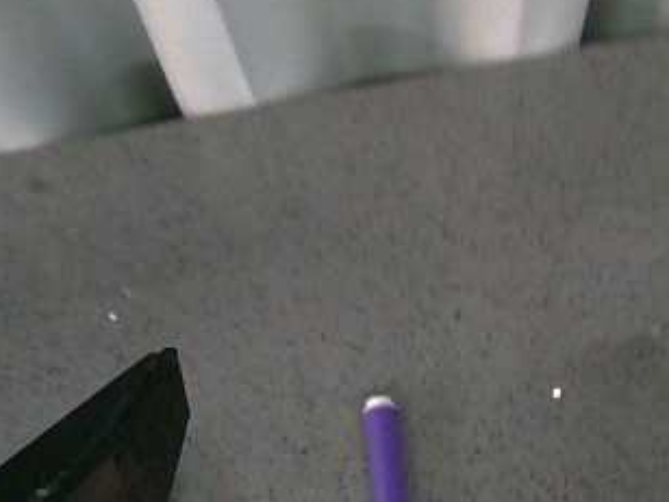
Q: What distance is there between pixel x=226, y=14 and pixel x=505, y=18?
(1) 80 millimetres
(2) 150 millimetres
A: (2)
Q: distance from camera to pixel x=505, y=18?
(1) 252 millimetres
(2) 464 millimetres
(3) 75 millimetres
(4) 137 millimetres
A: (2)
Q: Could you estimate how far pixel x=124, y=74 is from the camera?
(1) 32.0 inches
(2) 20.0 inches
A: (2)
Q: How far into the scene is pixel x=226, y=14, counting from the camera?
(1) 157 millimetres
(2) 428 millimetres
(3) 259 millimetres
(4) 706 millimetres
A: (2)
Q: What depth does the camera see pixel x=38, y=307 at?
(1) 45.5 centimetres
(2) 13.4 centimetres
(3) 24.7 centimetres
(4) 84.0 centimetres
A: (1)
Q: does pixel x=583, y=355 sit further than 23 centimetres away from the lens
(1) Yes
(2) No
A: (1)
